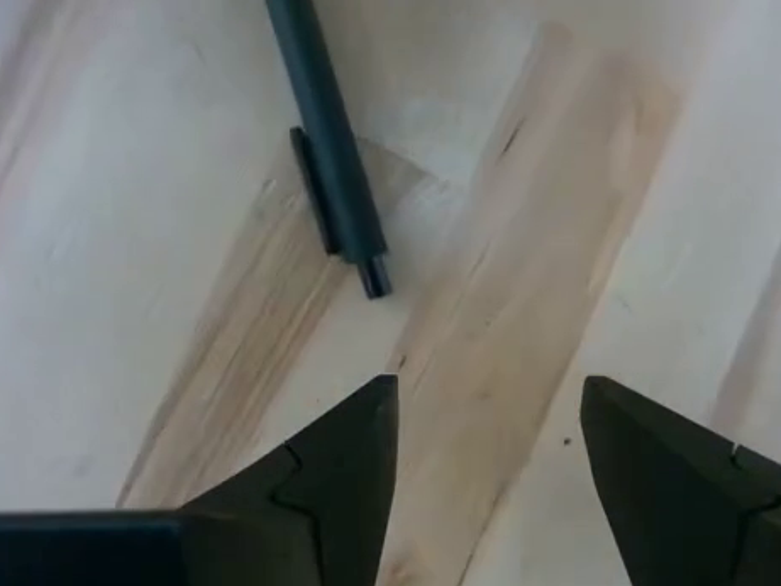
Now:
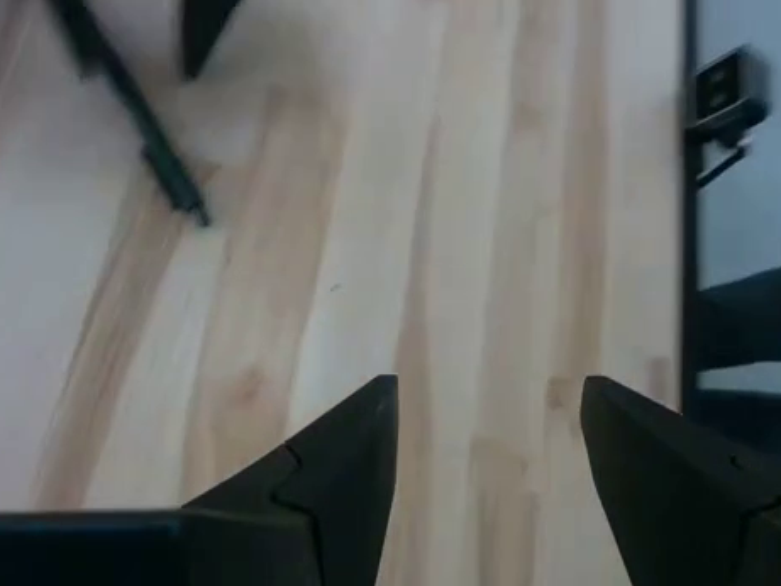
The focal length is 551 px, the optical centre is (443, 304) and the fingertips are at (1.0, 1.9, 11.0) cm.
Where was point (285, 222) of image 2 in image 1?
[528, 286]
